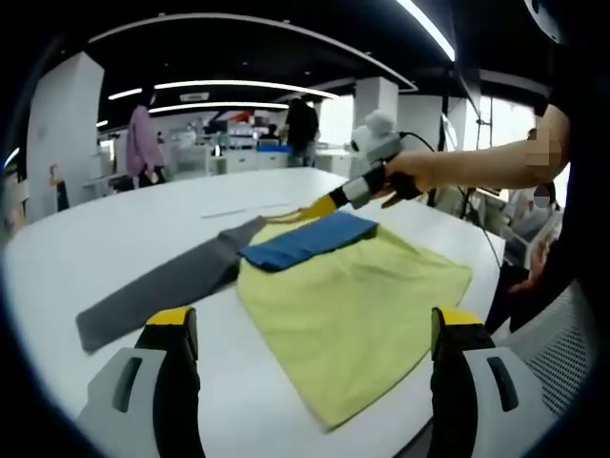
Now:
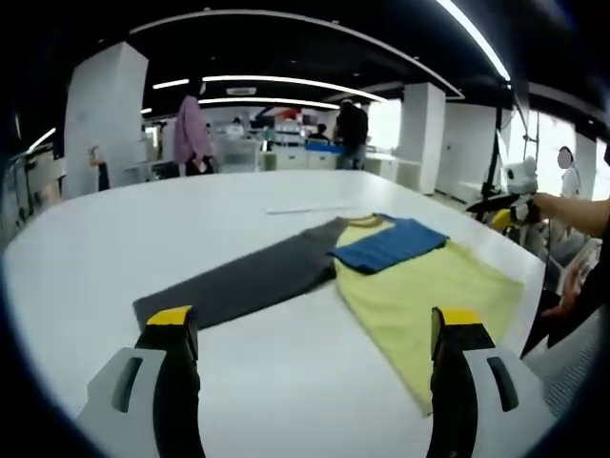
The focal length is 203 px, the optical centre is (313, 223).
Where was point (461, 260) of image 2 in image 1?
[397, 247]
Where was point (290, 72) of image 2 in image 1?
[241, 74]
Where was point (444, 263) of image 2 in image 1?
[371, 254]
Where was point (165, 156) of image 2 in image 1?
[119, 169]
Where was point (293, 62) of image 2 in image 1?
[245, 64]
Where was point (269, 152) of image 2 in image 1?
[220, 156]
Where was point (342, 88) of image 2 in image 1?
[293, 87]
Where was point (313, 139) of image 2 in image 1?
[264, 140]
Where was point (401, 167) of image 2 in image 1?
[354, 162]
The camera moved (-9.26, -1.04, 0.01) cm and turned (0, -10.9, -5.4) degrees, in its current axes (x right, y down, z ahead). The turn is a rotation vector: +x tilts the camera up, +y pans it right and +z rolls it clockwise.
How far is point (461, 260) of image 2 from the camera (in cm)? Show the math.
Same point in image 1: (397, 247)
Lens distortion: too large to triangulate
Depth by eye ≈ 35.2 cm
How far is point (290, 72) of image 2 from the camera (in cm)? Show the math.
Same point in image 1: (241, 74)
Lens distortion: too large to triangulate
Depth by eye ≈ 389.3 cm
